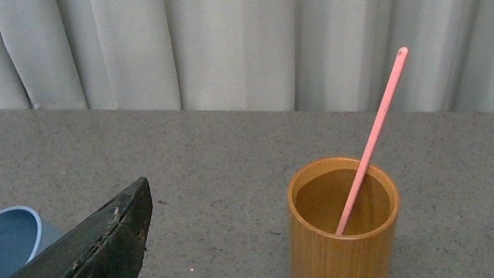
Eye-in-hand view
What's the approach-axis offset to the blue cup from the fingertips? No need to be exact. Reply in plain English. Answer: Approximately 0.17 meters.
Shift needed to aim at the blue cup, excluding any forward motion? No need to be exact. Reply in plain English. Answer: Shift 0.23 meters left and 0.21 meters down.
